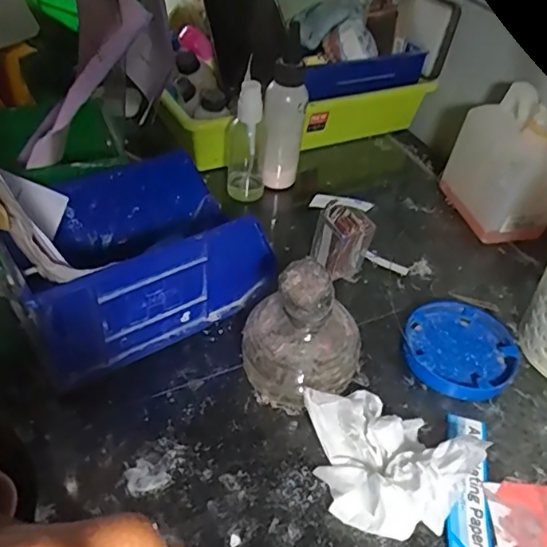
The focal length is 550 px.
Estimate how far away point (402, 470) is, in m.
0.31
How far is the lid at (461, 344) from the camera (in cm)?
40.7
